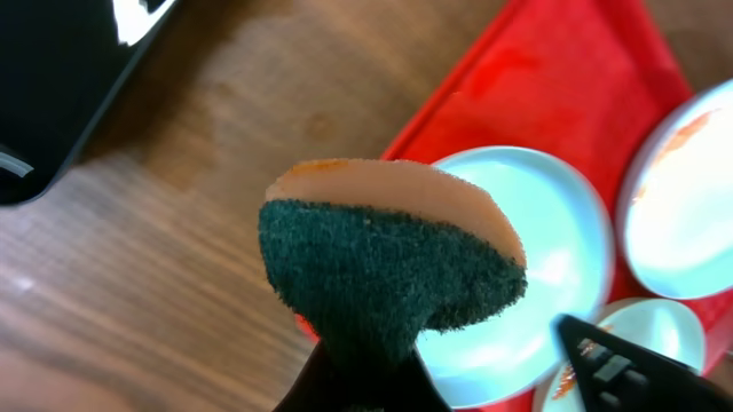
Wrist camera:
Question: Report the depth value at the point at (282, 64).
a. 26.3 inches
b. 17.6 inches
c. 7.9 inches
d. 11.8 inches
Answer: c

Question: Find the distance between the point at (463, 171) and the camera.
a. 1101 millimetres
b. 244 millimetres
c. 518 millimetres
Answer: b

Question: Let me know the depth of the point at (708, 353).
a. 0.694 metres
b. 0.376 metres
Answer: b

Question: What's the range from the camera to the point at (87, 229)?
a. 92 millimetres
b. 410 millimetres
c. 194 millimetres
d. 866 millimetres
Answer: c

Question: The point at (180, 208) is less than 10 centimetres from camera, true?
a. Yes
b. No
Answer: b

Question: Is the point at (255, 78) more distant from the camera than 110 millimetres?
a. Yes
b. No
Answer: a

